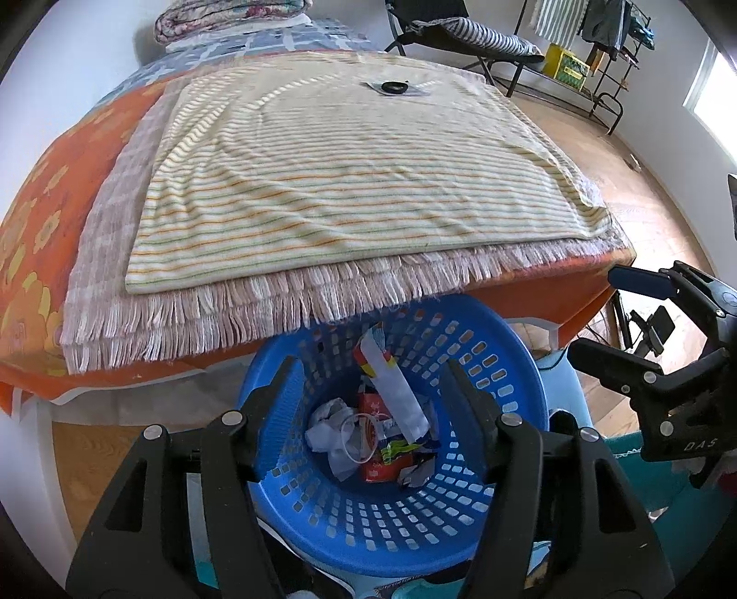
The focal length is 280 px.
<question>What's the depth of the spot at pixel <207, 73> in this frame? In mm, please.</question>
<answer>330 mm</answer>
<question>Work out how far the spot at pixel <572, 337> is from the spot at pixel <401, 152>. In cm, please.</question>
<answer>50.2 cm</answer>
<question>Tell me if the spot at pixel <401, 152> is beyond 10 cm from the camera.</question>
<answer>yes</answer>
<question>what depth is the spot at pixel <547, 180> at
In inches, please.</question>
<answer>11.1 in</answer>
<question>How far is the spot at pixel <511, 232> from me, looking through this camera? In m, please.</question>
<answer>0.217 m</answer>
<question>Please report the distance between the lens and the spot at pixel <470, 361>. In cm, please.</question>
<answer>28.4 cm</answer>
